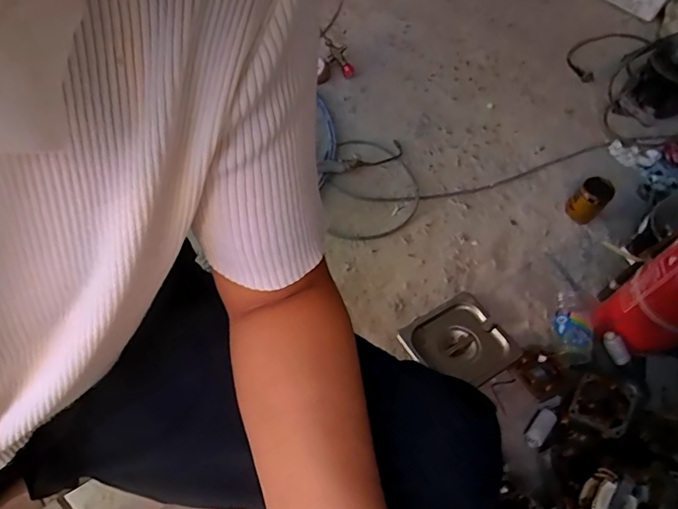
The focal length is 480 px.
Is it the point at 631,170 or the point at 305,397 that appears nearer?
the point at 305,397

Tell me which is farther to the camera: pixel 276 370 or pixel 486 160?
pixel 486 160

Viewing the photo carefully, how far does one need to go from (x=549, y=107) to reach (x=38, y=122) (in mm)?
1271

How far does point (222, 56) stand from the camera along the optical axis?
189 millimetres

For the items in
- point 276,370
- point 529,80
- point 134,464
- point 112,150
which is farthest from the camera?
point 529,80

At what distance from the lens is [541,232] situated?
3.377 feet

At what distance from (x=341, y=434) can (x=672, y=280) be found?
689 millimetres

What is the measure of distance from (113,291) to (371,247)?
75.5 cm

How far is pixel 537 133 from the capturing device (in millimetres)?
1171

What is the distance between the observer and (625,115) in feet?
4.012

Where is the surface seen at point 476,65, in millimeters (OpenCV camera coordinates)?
(387, -531, 1342)

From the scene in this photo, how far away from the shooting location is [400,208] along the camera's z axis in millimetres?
1026

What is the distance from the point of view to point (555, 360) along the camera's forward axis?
83.7 centimetres

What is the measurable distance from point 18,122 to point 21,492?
437 millimetres

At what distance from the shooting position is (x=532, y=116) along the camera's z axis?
47.20 inches

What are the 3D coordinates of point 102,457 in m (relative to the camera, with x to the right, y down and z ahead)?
(-0.188, 0.160, 0.378)

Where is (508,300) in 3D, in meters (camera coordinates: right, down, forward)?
(0.335, 0.090, 0.940)

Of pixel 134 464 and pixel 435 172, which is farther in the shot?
pixel 435 172

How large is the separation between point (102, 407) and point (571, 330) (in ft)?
2.503

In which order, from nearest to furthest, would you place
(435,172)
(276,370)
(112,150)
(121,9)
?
(121,9)
(112,150)
(276,370)
(435,172)

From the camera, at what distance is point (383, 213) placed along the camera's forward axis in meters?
1.030

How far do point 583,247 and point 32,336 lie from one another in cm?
105.3

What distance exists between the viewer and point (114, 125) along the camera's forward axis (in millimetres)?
187
